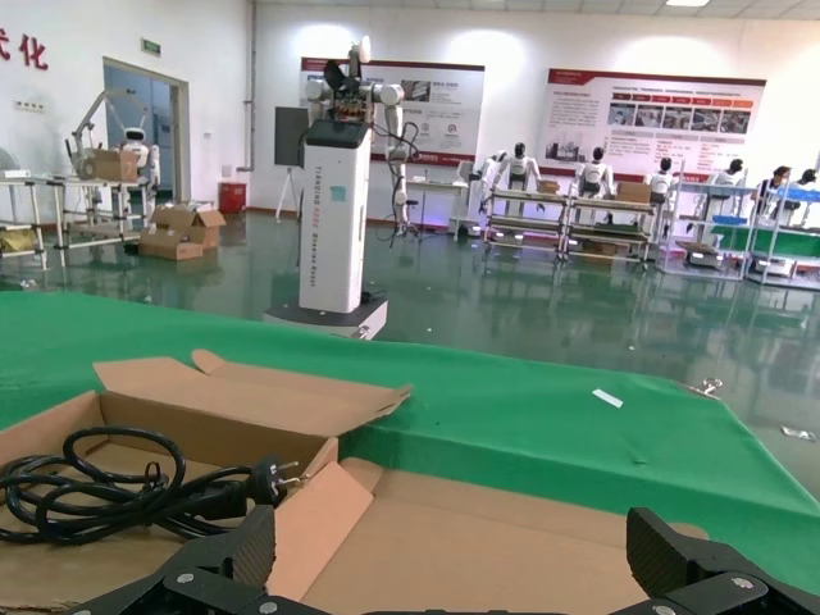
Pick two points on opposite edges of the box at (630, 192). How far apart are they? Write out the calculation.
Real size ≈ 34.6 cm
Edge pixels: (618, 192), (650, 192)
Apparent size = 650 − 618 = 32 px
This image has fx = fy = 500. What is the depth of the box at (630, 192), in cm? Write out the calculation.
Distance = focal length × real size / apparent size = 500 × 34.6 / 32 = 540.6 cm
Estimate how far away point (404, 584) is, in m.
0.336
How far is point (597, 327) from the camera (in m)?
3.620
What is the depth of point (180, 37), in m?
5.805
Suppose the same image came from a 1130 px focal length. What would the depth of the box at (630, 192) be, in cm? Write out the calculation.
Distance = focal length × real size / apparent size = 1130 × 34.6 / 32 = 1221.8 cm
